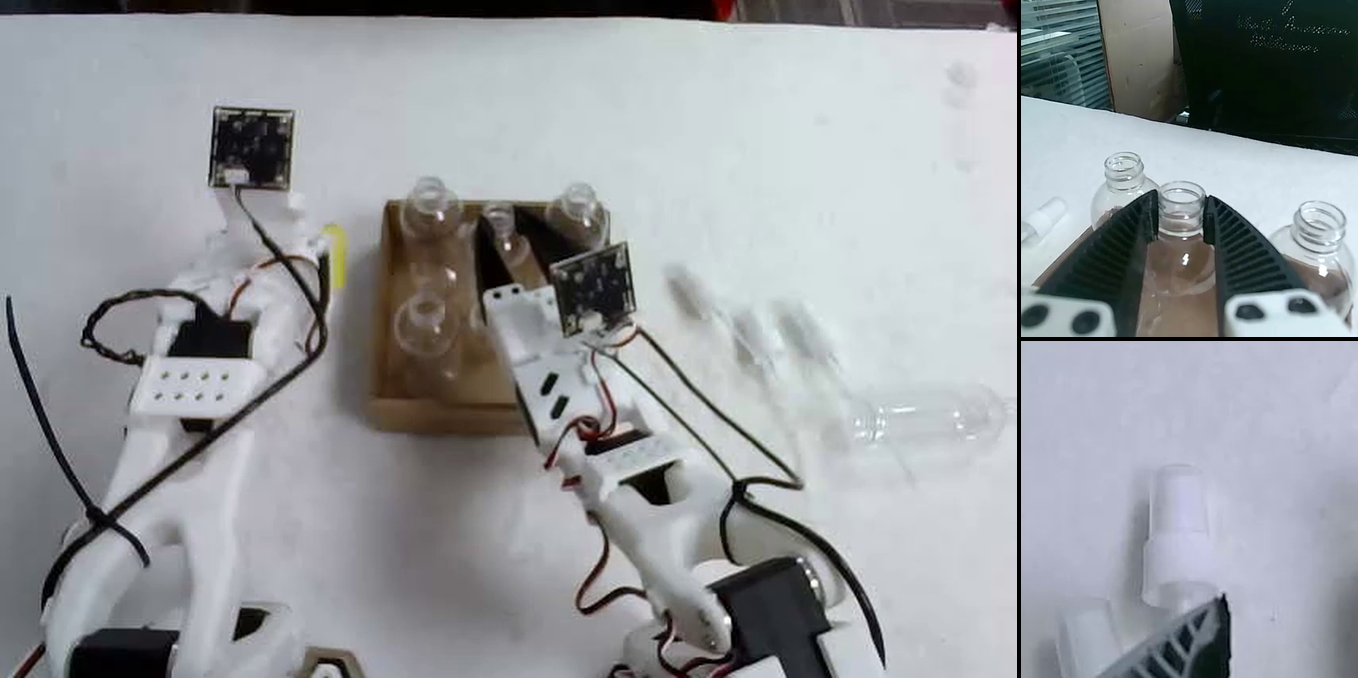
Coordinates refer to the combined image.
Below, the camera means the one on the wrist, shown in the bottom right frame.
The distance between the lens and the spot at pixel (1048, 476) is 246 mm.
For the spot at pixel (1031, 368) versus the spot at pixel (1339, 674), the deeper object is the spot at pixel (1031, 368).
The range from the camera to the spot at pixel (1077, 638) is 211 mm.
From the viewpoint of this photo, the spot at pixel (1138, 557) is 232 mm away.
